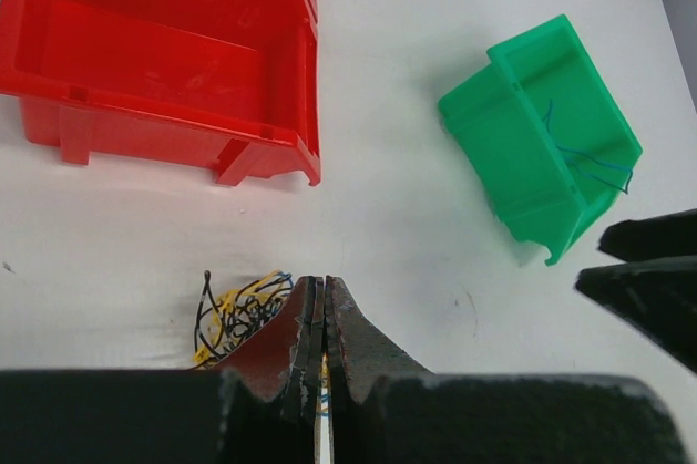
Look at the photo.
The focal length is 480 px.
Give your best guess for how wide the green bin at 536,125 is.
13.9 cm.
